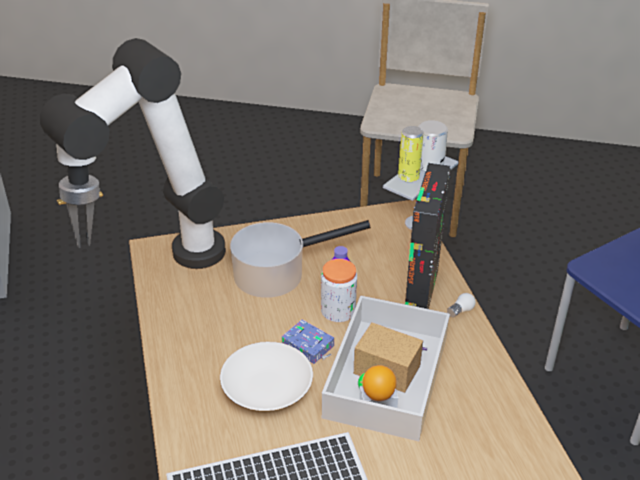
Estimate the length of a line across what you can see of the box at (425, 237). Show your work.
Real size ≈ 31.8 cm
Edge pixels: (418, 306), (434, 164)
Size in pixels = √((434 - 418)² + (306 - 164)²) = 143 px
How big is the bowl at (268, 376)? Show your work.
Real size ≈ 18.6 cm
Edge pixels: (221, 376), (311, 376)
Size in pixels = 311 - 221 = 90 px
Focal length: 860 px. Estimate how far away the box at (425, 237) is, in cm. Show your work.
Distance from the camera = focal length × real size / size in pixels = 860 × 31.8 / 143 = 191.2 cm
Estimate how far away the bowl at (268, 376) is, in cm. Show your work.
Distance from the camera = focal length × real size / size in pixels = 860 × 18.6 / 90 = 177.7 cm
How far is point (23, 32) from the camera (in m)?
4.502
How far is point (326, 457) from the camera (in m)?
1.645
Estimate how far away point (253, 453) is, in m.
1.672
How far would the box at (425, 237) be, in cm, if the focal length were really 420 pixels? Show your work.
Distance from the camera = focal length × real size / size in pixels = 420 × 31.8 / 143 = 93.4 cm
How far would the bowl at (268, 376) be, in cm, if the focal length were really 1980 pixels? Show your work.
Distance from the camera = focal length × real size / size in pixels = 1980 × 18.6 / 90 = 409.2 cm
